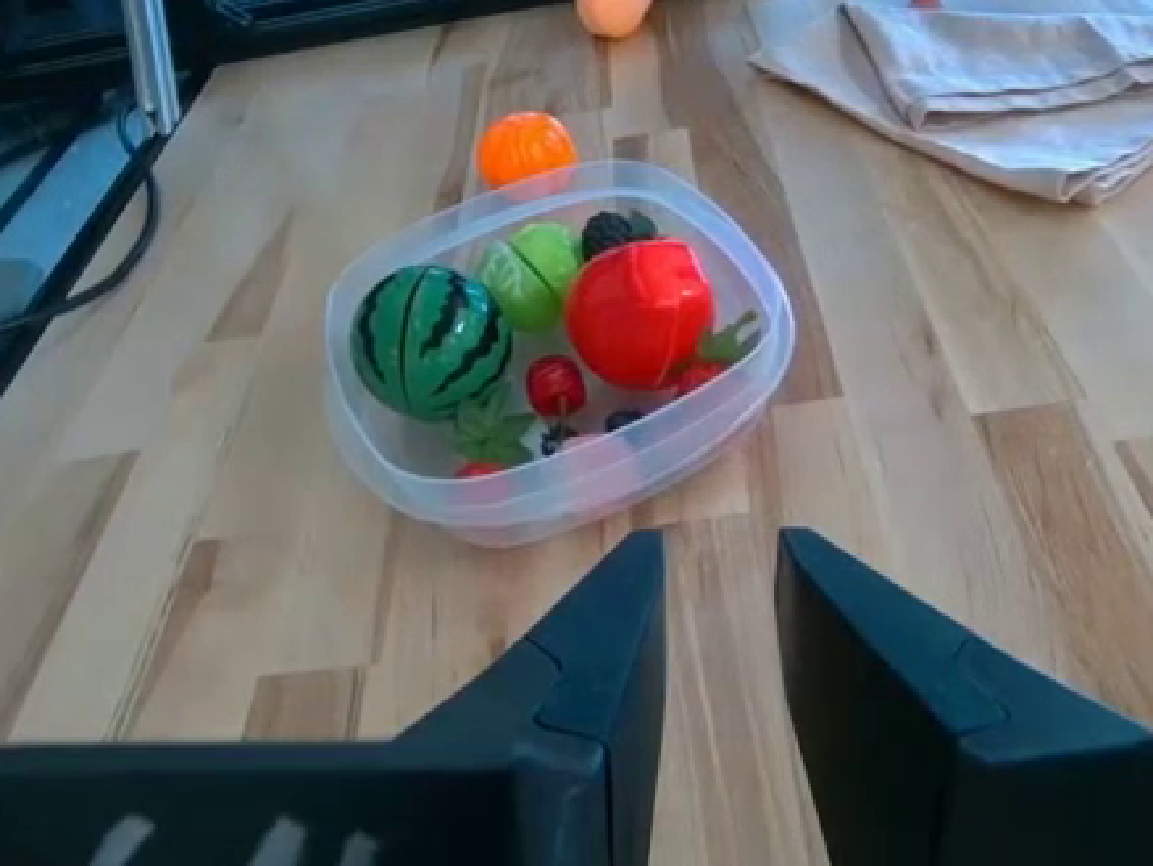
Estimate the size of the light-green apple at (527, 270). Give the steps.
Real span ≈ 4.2 cm
Opposite edges: (511, 323), (543, 223)
Apparent span = √((543 - 511)² + (323 - 223)²) = 105 px
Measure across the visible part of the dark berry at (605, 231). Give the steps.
Real span ≈ 3.0 cm
Opposite edges: (579, 240), (649, 217)
Apparent span = √((649 - 579)² + (240 - 217)²) = 74 px
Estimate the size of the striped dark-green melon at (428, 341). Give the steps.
Real span ≈ 5.6 cm
Opposite edges: (361, 381), (495, 303)
Apparent span = √((495 - 361)² + (381 - 303)²) = 155 px
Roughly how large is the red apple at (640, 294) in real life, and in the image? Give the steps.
Real span ≈ 5.7 cm
Opposite edges: (640, 235), (640, 390)
Apparent span = 390 - 235 = 155 px
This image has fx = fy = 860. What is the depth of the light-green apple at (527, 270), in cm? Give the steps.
Depth = focal length × real span / apparent span = 860 × 4.2 / 105 = 34.4 cm
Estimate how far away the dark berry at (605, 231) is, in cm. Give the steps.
Depth = focal length × real span / apparent span = 860 × 3.0 / 74 = 34.9 cm
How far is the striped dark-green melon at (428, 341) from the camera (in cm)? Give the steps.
Depth = focal length × real span / apparent span = 860 × 5.6 / 155 = 31.1 cm
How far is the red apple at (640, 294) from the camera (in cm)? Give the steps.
Depth = focal length × real span / apparent span = 860 × 5.7 / 155 = 31.6 cm
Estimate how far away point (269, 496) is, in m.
0.34
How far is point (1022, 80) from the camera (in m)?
0.46
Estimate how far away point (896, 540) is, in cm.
28.4
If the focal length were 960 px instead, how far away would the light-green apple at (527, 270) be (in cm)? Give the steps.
Depth = focal length × real span / apparent span = 960 × 4.2 / 105 = 38.4 cm
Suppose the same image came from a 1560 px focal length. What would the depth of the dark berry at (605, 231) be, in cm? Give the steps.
Depth = focal length × real span / apparent span = 1560 × 3.0 / 74 = 63.2 cm
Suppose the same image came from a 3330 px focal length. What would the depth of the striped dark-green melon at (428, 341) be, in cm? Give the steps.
Depth = focal length × real span / apparent span = 3330 × 5.6 / 155 = 120.3 cm
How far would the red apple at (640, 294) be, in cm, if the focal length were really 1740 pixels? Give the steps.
Depth = focal length × real span / apparent span = 1740 × 5.7 / 155 = 64.0 cm
